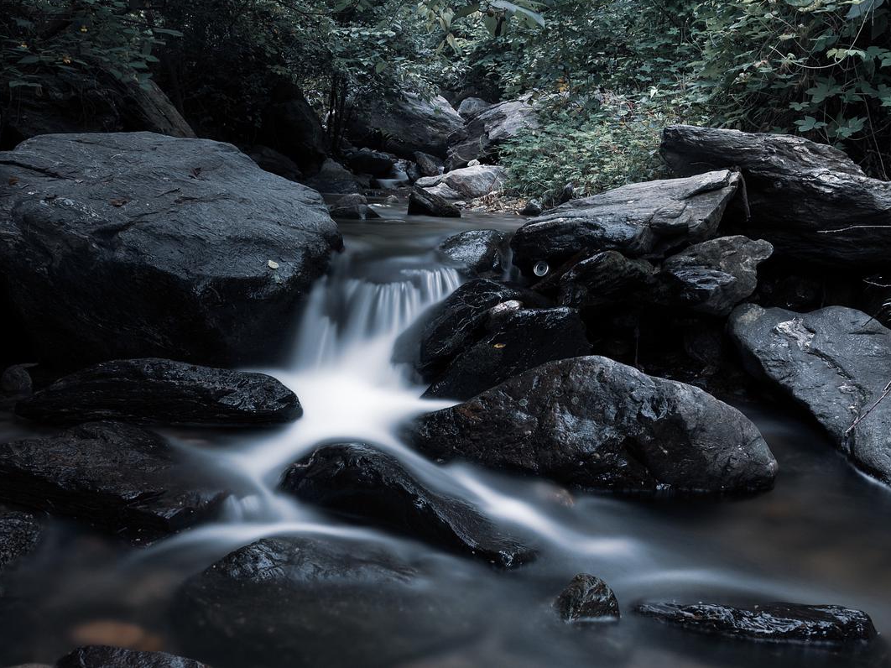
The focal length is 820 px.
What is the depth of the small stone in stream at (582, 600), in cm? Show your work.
Edge pixels: (552, 604), (619, 604)
Physical span ≈ 26.9 cm
Span in the image = 619 - 552 = 67 px
Distance = focal length × physical span / span in the image = 820 × 26.9 / 67 = 329.2 cm
